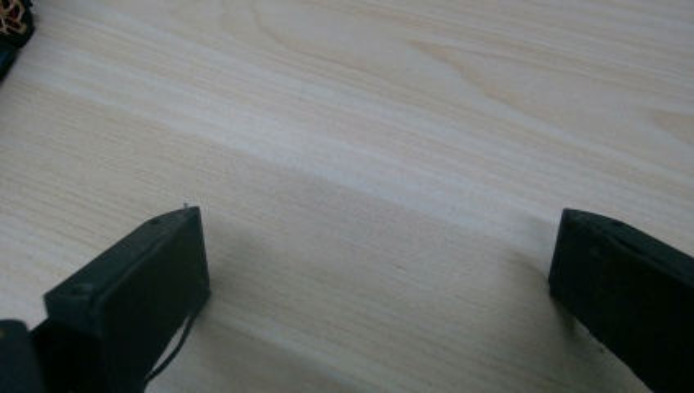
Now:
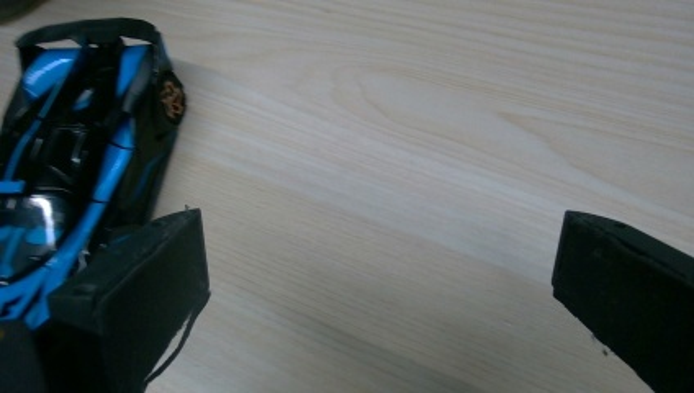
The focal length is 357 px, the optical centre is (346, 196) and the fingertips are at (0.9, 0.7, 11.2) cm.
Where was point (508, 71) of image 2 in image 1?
[422, 0]
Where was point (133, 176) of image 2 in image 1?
out of view
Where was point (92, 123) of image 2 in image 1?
out of view
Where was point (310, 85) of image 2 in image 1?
[194, 10]
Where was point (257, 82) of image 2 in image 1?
[129, 5]
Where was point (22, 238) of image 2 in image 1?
out of view
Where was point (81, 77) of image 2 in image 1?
out of view
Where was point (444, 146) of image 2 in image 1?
[343, 74]
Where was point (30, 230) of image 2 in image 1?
out of view
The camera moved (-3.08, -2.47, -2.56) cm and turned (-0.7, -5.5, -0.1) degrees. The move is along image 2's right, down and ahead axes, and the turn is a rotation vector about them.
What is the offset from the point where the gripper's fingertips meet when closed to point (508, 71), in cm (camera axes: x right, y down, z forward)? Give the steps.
In image 1: (422, 0)
Lens distortion: small
With the camera's turn undone = (422, 0) rotated by (0.7, 5.5, 0.1) degrees = (460, -11)
Parallax in y = -11 - 71 = -82 px
Pixels from centre = -11 - 196 = -207 px
Depth = (focal length * move down - pixels from centre * move ahead) / parallax = (357 * (-2.47) - (-207) * (-2.56)) / (-82) = (-881.79 - 529.92) / (-82) = -1411.71 / (-82) = 17.2 cm
Right of the camera = (x - centre x) * depth / focal length = (508 - 346) * 17.2 / 357 = 7.8 cm
Down from the camera = (y - centre y) * depth / focal length = (71 - 196) * 17.2 / 357 = -6.0 cm
Offset = (right, down, depth) - fingertips = (7.8, -6.0, 17.2) - (0.9, 0.7, 11.2) = (6.9, -6.7, 6.0) cm
Between the fingers? no
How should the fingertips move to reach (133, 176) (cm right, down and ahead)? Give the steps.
In image 1: out of view, so can't triangulate
Estimated depth ≈ 14.1 cm
Right of the camera = (x - centre x) * depth / focal length = (133 - 346) * 14.1 / 357 = -8.4 cm
Down from the camera = (y - centre y) * depth / focal length = (176 - 196) * 14.1 / 357 = -0.8 cm
Offset = (right, down, depth) - fingertips = (-8.4, -0.8, 14.1) - (0.9, 0.7, 11.2) = (-9.3, -1.5, 2.9) cm
Between the fingers? no
